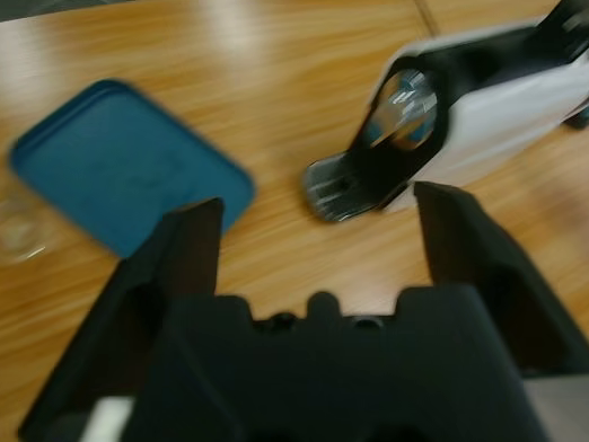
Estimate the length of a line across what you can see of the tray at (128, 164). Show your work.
Real size ≈ 16.9 cm
Edges: (88, 233), (174, 118)
Size in pixels = √((174 - 88)² + (233 - 118)²) = 144 px
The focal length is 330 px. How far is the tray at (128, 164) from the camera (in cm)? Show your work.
Distance from the camera = focal length · real size / size in pixels = 330 · 16.9 / 144 = 38.7 cm
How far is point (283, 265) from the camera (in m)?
0.40
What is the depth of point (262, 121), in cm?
45.3
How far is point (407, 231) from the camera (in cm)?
45.0
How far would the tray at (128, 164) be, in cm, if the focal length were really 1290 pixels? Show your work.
Distance from the camera = focal length · real size / size in pixels = 1290 · 16.9 / 144 = 151.4 cm
